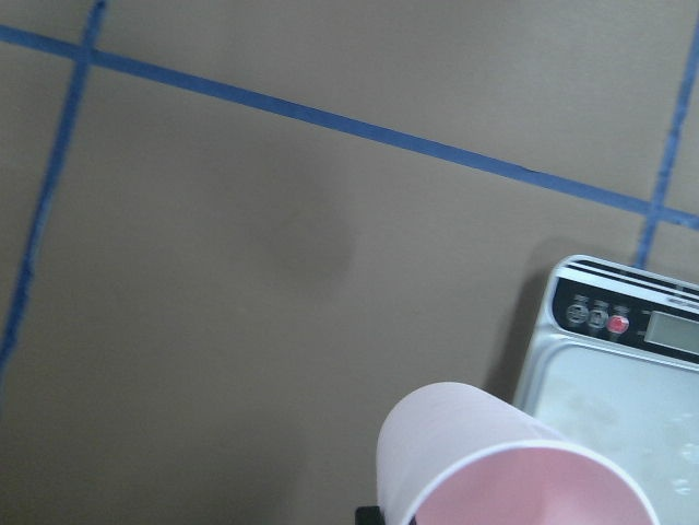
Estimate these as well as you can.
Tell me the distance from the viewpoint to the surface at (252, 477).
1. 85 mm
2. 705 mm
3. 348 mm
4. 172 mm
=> 3. 348 mm
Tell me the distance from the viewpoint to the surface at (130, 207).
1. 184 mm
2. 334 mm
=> 2. 334 mm
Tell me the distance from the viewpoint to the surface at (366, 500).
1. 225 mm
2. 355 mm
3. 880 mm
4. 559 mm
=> 2. 355 mm
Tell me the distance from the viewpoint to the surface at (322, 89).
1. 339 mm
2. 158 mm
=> 1. 339 mm
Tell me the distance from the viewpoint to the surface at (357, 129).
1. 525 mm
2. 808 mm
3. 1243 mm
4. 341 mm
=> 4. 341 mm
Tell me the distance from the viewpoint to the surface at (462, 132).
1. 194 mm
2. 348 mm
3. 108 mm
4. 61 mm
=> 2. 348 mm
